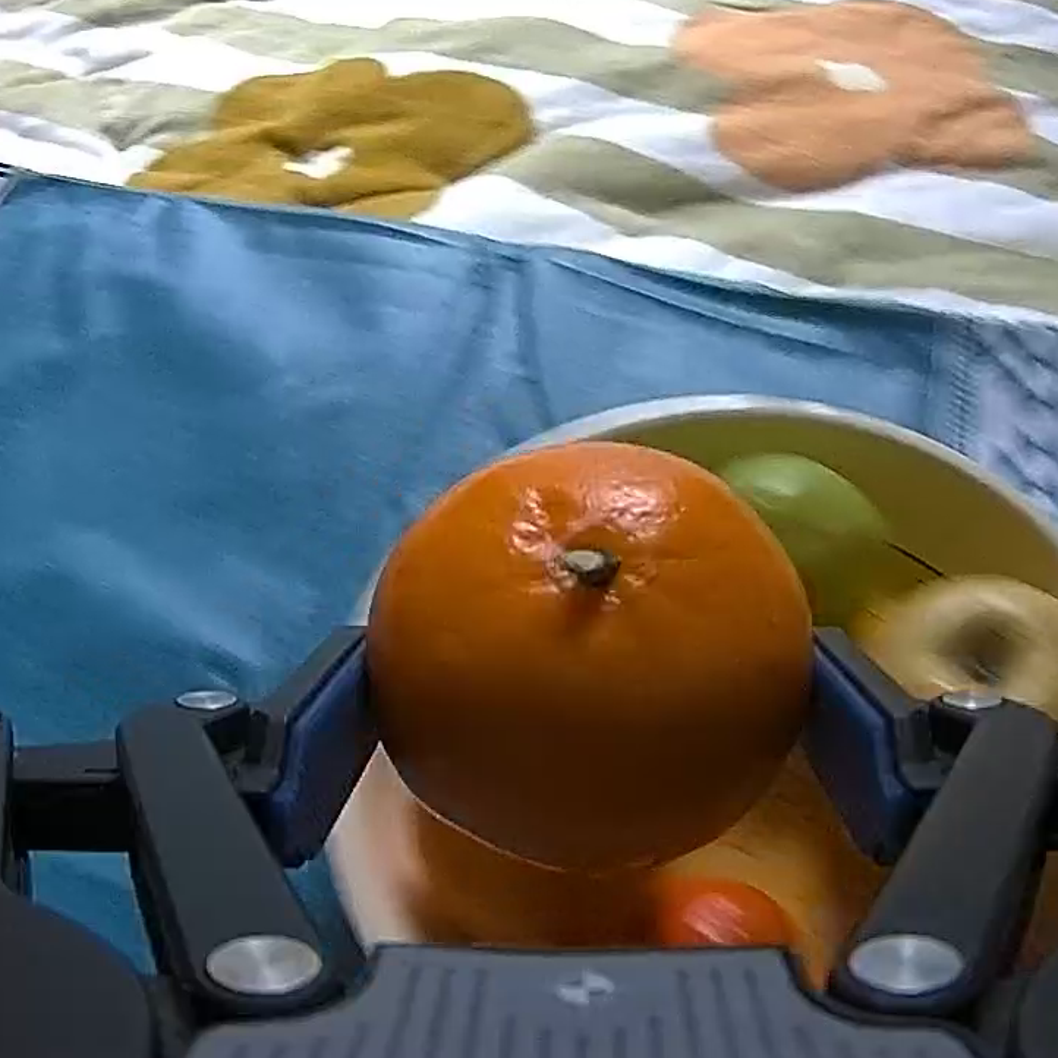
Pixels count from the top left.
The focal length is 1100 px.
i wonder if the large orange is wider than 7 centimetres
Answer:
No.
